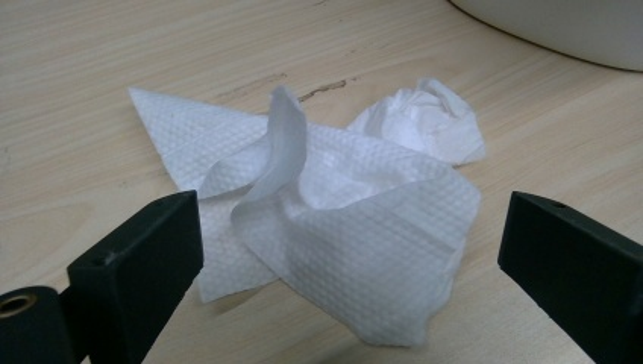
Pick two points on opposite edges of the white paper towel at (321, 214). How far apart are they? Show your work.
Actual size ≈ 14.2 cm
Edges: (171, 175), (463, 251)
Size in the image = √((463 − 171)² + (251 − 175)²) = 302 px
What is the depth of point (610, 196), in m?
0.158
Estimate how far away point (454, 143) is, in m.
0.167
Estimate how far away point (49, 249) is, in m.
0.157
